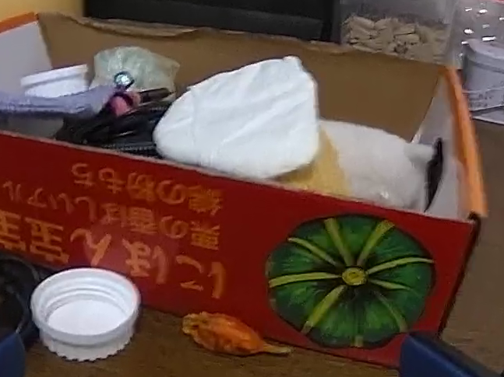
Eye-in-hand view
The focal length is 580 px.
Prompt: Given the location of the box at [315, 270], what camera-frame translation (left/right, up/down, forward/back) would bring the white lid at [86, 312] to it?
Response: Right: 0.083 metres, up: 0.017 metres, back: 0.010 metres.

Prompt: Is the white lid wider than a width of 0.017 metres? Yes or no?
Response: Yes.

